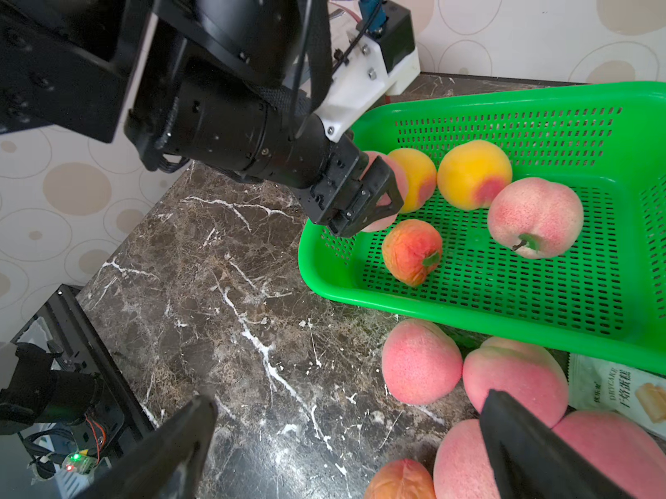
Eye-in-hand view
[request] how far left or right do the fingers have to go to be in line with the snack packet at pixel (x=627, y=397)
(in cm) No need to be exact. Write numbers in words.
[reply] Right twenty-four centimetres
[request] quick check: the green basket at pixel (x=558, y=97) left or right of the tool tip
[reply] Right
[request] What vertical correction in the tool frame aligns the tool tip with the green basket at pixel (x=558, y=97), in cm? No need to be exact. Write numbers in words.
[reply] Up nine centimetres
[request] The snack packet at pixel (x=627, y=397) — depth, in cm? No need to be exact. Write numbers in words.
[reply] Twenty-four centimetres
[request] Is the green basket at pixel (x=558, y=97) still farther away than 10 centimetres along the line the tool tip is pointing? (yes/no)
[reply] Yes
